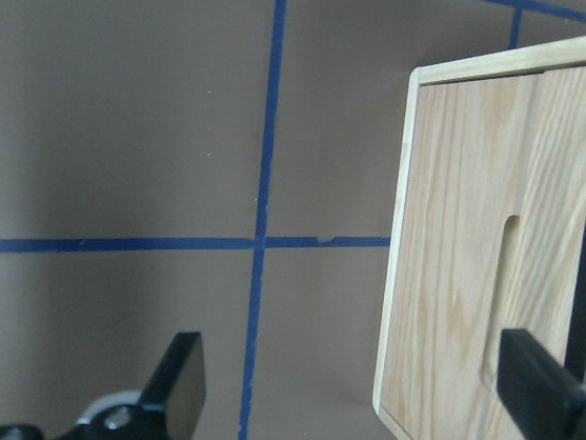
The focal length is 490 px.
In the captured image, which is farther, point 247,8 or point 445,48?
point 445,48

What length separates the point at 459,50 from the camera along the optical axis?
0.46 metres

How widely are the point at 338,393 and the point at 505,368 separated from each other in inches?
14.72

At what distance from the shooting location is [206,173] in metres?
0.40

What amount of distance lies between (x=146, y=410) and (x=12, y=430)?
2.5 centimetres

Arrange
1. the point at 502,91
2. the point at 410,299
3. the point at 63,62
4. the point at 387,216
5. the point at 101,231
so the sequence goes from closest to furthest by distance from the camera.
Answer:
the point at 502,91 → the point at 63,62 → the point at 101,231 → the point at 410,299 → the point at 387,216

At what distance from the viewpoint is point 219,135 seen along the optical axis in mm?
401

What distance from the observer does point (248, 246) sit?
1.403 feet

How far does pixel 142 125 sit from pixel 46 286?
143 mm

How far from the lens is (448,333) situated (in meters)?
0.38

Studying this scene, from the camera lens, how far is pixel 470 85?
1.199 feet

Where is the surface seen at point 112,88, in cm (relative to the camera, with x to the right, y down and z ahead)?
(-13.3, -9.7, 37.0)

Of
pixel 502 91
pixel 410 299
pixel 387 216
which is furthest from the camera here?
pixel 387 216

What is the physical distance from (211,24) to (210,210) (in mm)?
145

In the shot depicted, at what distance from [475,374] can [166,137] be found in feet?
0.96

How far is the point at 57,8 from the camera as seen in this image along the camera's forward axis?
35.0cm

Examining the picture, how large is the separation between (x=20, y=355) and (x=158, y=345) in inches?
4.00

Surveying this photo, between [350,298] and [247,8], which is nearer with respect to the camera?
[247,8]

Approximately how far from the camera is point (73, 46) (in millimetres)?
357

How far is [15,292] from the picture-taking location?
0.38 m

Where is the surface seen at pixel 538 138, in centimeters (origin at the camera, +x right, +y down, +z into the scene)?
(15.3, -5.1, 30.2)

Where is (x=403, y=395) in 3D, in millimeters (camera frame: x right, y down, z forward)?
(101, 160, 443)

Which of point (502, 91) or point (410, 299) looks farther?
point (410, 299)
